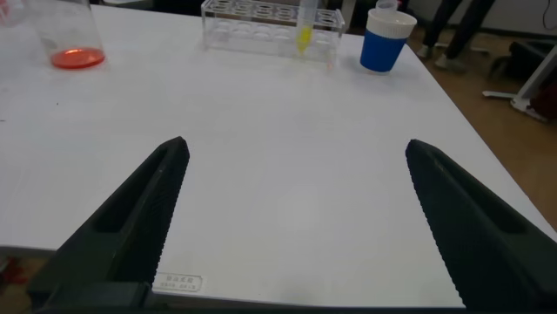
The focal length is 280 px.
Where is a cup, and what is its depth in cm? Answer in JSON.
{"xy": [389, 26], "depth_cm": 43.5}
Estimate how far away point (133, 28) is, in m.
0.546
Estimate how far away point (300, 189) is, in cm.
28.7
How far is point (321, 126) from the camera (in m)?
0.371
